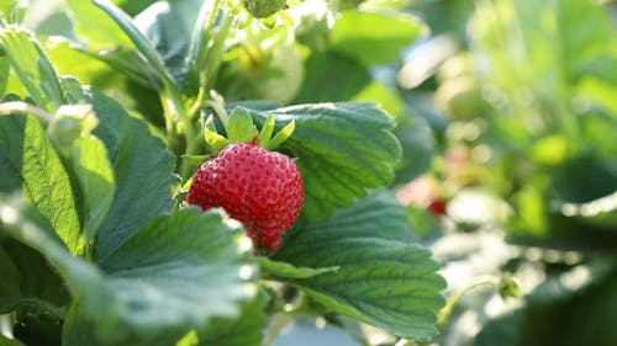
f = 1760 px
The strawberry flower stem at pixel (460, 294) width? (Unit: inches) 0.1 in
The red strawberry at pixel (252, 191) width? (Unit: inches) 1.2 in
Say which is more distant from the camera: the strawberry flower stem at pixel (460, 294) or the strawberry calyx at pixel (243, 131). the strawberry flower stem
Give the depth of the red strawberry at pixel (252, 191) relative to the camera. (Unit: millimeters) 514 mm
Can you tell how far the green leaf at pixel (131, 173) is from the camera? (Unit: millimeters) 510 mm
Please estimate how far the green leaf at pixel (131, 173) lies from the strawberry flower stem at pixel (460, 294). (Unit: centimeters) 14.3 cm
